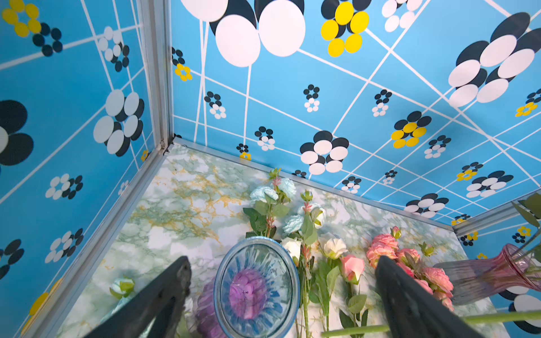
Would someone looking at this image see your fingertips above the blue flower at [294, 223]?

no

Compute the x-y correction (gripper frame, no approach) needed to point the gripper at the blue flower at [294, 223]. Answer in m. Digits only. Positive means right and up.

(+0.037, -0.265)

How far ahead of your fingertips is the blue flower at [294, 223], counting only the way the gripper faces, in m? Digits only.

0.296

